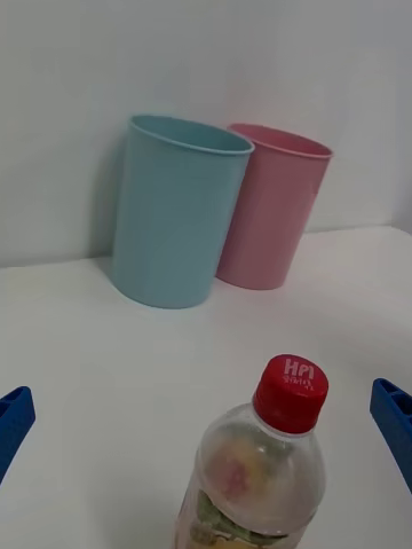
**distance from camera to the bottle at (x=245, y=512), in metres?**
approx. 0.211 m

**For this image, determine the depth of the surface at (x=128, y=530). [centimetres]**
approx. 33.9 cm

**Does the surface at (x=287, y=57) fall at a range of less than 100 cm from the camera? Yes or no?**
yes

